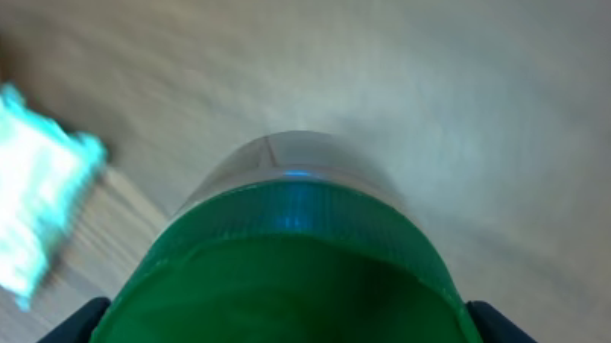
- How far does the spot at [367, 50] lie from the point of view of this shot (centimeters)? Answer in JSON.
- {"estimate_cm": 32.3}
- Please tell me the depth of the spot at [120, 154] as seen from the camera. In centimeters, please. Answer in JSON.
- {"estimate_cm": 33.5}
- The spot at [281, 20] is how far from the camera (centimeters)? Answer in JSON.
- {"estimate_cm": 32.7}
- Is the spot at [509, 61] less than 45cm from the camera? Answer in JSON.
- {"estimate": true}
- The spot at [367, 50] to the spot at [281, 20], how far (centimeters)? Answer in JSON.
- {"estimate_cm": 6.1}
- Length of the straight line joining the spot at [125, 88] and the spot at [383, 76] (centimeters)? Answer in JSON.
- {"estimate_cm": 17.6}
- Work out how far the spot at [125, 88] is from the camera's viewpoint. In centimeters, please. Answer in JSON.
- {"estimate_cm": 33.5}
